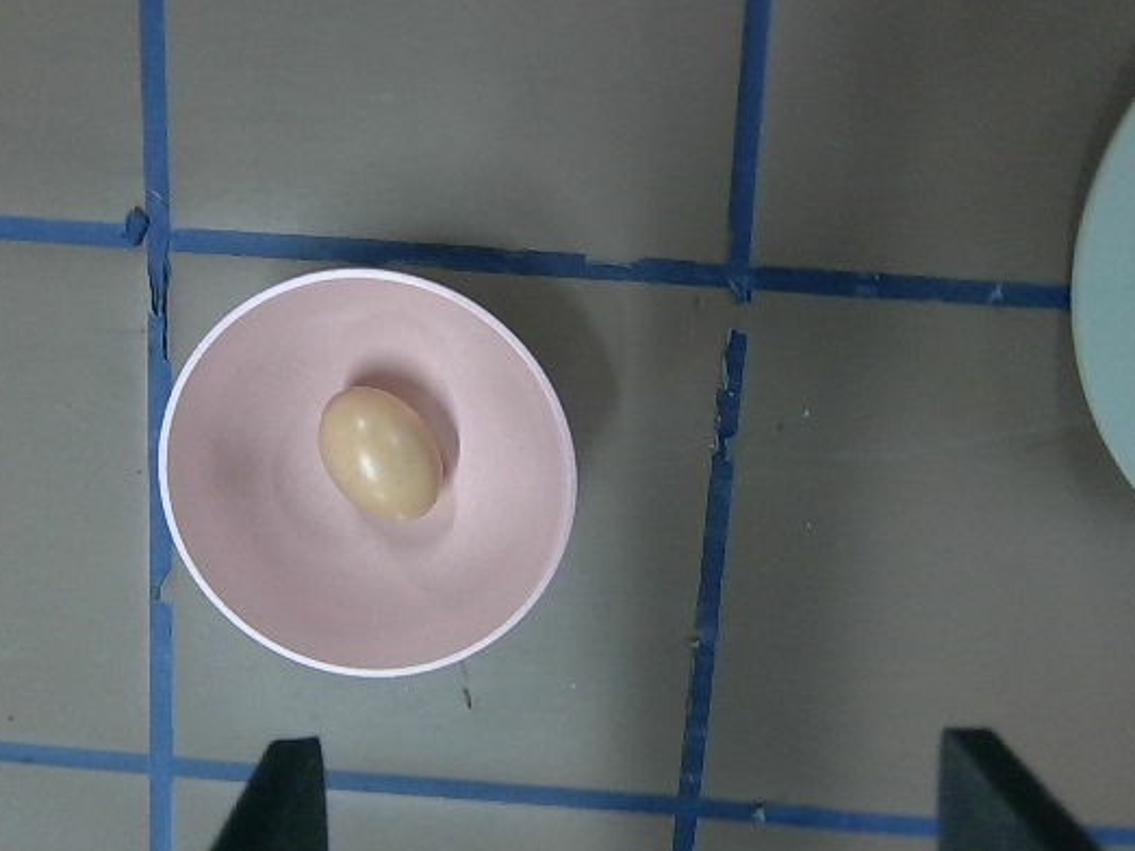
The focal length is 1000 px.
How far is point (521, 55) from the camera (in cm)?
38.5
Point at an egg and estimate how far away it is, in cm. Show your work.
Location: (378, 450)
Edge pixels: (329, 402), (432, 505)
Size in the image = sqrt((432 - 329)^2 + (505 - 402)^2) = 146 px
True size: about 5.7 cm
Distance = focal length * true size / size in the image = 1000 * 5.7 / 146 = 39.0 cm
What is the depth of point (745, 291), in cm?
40.0
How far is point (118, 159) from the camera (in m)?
0.40
